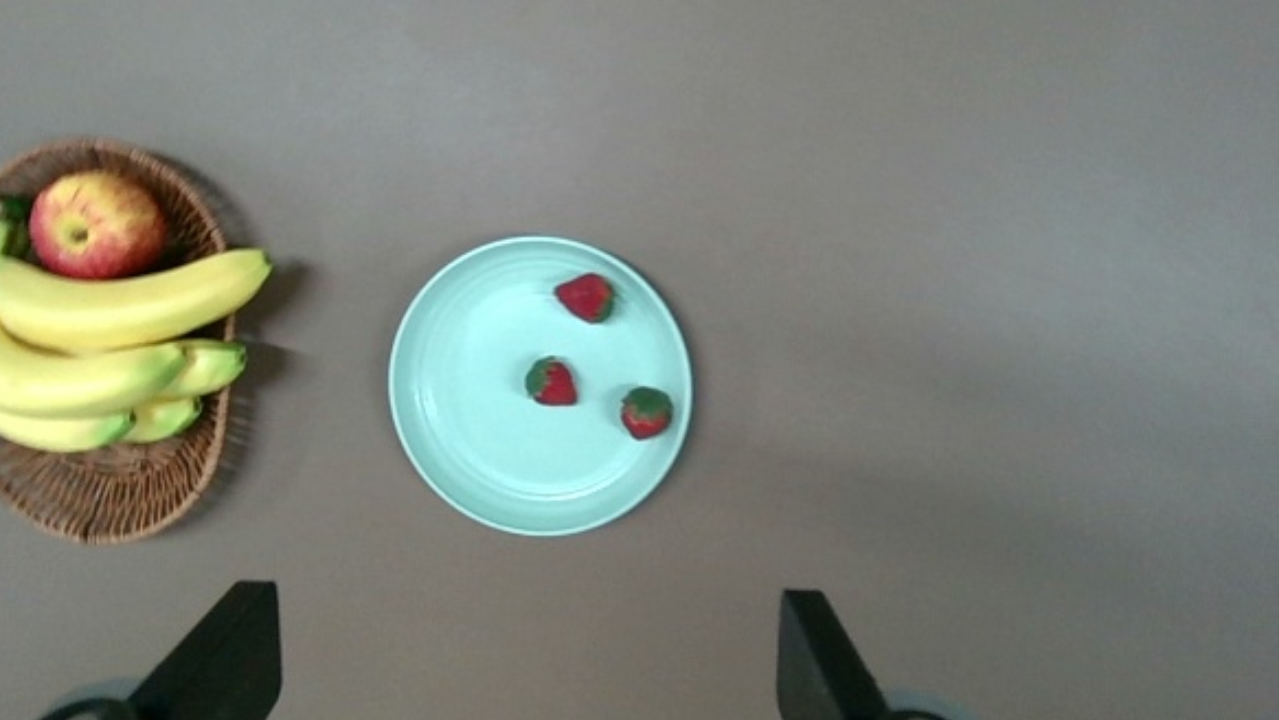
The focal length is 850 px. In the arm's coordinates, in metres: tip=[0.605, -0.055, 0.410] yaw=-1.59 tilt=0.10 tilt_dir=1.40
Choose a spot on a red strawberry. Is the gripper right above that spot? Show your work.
Red strawberry: pixel (589, 295)
Spot straight below the gripper: (627, 364)
Error right in the image ≈ -0.022 m
Error up in the image ≈ 0.048 m
Image right, in the arm's axes = (cos(yaw), sin(yaw)) = (cos(-1.59), sin(-1.59)) = (-0.019, -1.000)
Image up, in the arm's axes = (-sin(yaw), cos(yaw)) = (1.000, -0.019)
Move = error right * image right + error up * image up = -0.022 * (-0.019, -1.000) + 0.048 * (1.000, -0.019) = (0.048, 0.021) m
Goal = tip + move = (0.605, -0.055) + (0.048, 0.021) = (0.653, -0.034) m
Length of the move = sqrt(0.048^2 + 0.021^2) = 0.052 m
Lined up (within 0.02 m)? 0.052 >= 0.02, so no
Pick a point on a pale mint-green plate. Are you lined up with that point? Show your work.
Pale mint-green plate: pixel (525, 466)
Spot straight below the gripper: (627, 364)
Error right in the image ≈ -0.071 m
Error up in the image ≈ -0.069 m
Image right, in the arm's axes = (cos(yaw), sin(yaw)) = (cos(-1.59), sin(-1.59)) = (-0.019, -1.000)
Image up, in the arm's axes = (-sin(yaw), cos(yaw)) = (1.000, -0.019)
Move = error right * image right + error up * image up = -0.071 * (-0.019, -1.000) + (-0.069) * (1.000, -0.019) = (-0.068, 0.072) m
Goal = tip + move = (0.605, -0.055) + (-0.068, 0.072) = (0.537, 0.017) m
Length of the move = sqrt((-0.068)^2 + 0.072^2) = 0.099 m
Lined up (within 0.02 m)? 0.099 >= 0.02, so no
